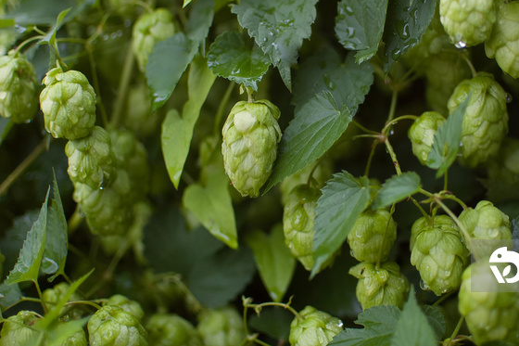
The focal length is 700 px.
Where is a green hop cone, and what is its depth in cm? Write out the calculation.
Location: (250, 145)
Endpoints: (245, 195), (257, 101)
Apparent size = √((257 − 245)² + (195 − 101)²) = 95 px
Actual size ≈ 3.8 cm
Depth = focal length × actual size ÷ apparent size = 700 × 3.8 ÷ 95 = 28.0 cm
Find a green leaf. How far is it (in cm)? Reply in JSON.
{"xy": [365, 1], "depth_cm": 30.7}
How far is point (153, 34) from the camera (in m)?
0.344
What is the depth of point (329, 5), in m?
0.370
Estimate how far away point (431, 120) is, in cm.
29.6
